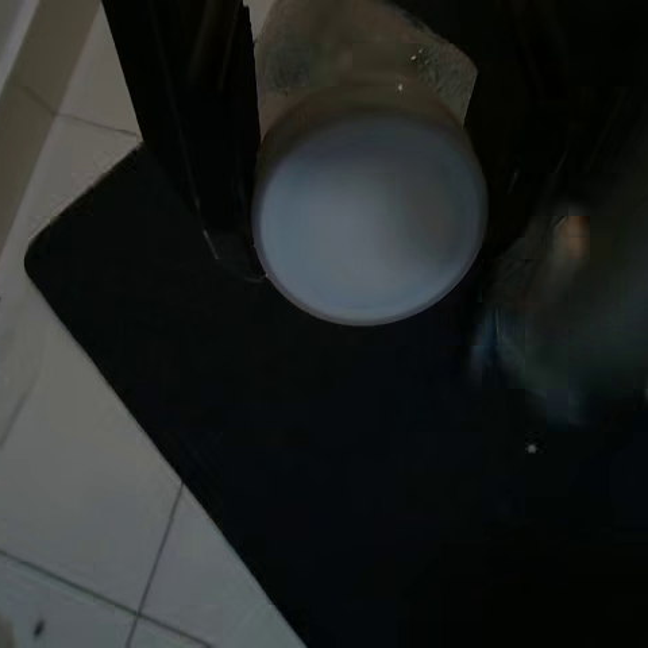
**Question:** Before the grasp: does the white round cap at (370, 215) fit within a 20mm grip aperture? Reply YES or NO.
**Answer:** NO

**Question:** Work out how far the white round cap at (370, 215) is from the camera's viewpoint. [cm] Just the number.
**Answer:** 7.7

